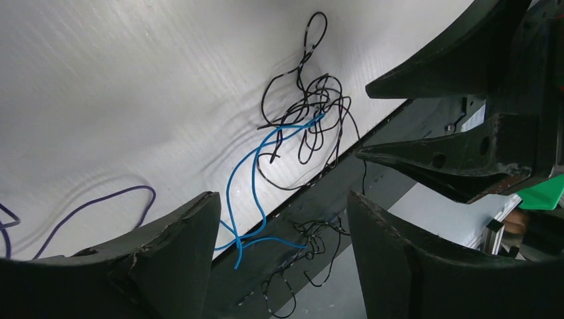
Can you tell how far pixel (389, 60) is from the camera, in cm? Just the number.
25.5

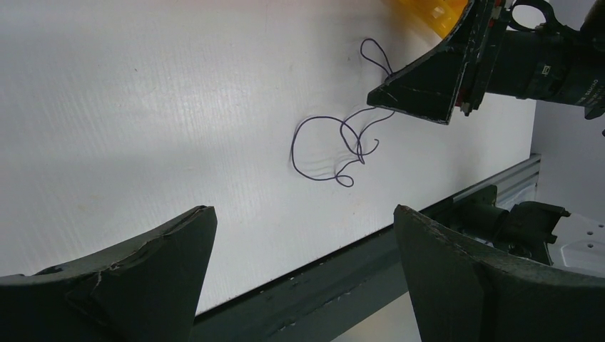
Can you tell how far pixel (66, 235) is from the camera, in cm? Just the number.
24.1

